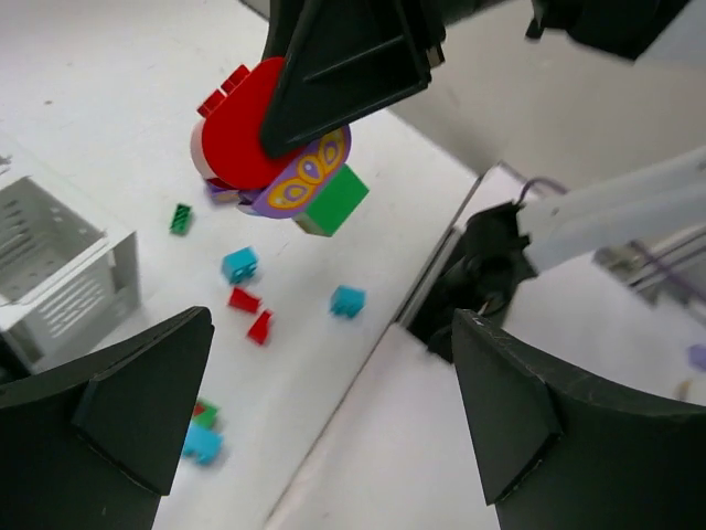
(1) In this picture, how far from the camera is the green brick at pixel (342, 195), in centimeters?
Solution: 20.7 cm
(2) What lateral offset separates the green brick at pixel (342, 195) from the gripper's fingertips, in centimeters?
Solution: 0.4 cm right
